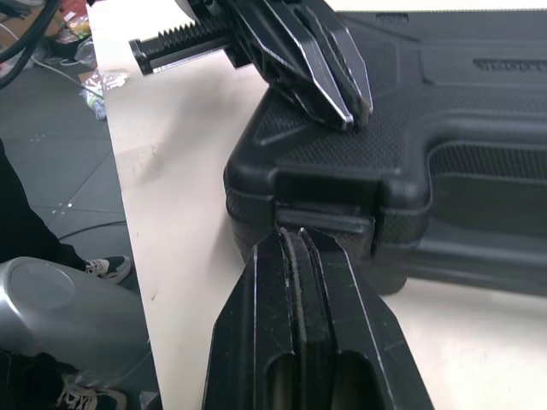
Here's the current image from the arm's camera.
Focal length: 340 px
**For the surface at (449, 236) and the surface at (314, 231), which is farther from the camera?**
the surface at (449, 236)

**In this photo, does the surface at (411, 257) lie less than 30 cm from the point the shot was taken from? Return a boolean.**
true

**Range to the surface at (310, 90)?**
12.1 cm

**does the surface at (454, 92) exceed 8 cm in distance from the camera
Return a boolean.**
true

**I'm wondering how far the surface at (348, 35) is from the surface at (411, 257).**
8.4 cm

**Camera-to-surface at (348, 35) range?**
12.3 cm

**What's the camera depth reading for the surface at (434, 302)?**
12.7 cm

